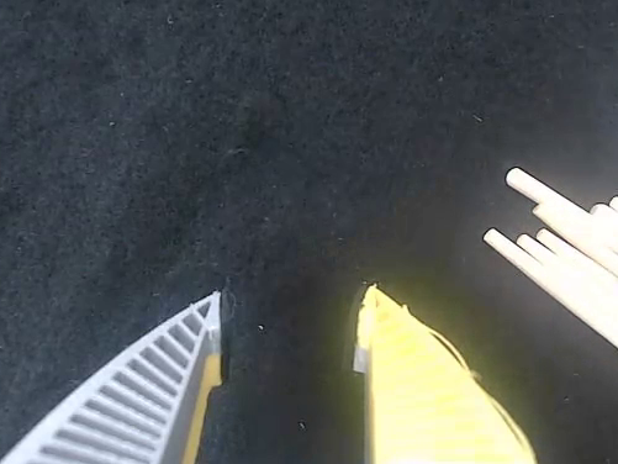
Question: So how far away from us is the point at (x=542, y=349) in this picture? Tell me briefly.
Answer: The camera sees the point at (x=542, y=349) at a depth of 0.167 metres.

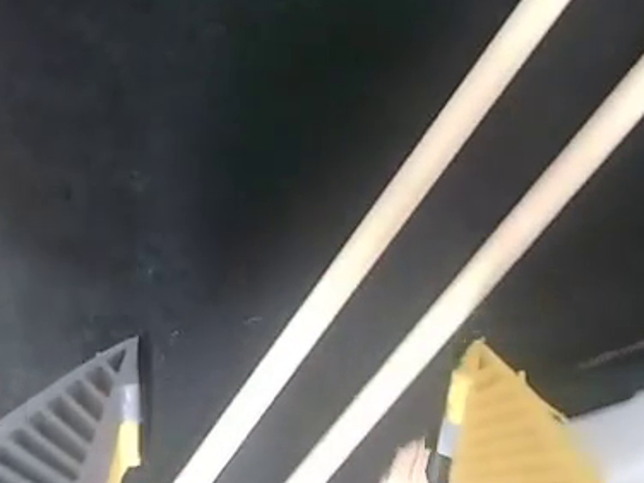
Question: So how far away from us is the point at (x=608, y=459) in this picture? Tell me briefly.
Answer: The camera sees the point at (x=608, y=459) at a depth of 0.147 metres.

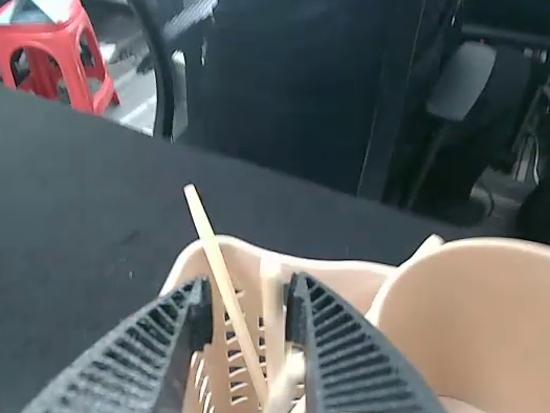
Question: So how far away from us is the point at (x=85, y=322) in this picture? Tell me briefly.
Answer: The camera sees the point at (x=85, y=322) at a depth of 0.323 metres.

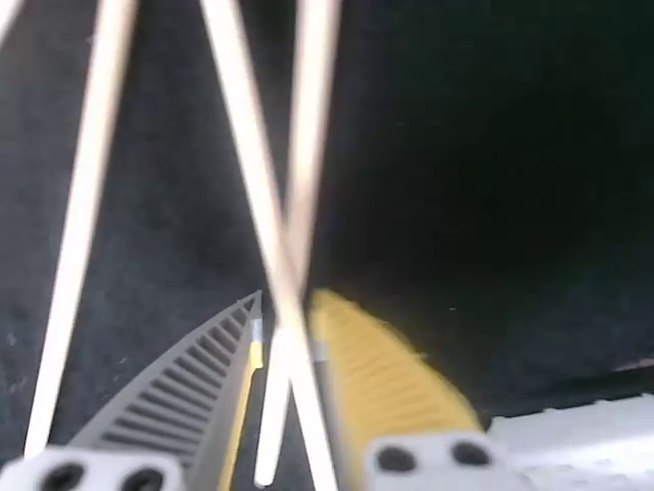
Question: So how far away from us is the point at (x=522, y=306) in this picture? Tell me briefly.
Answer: The camera sees the point at (x=522, y=306) at a depth of 0.133 metres.

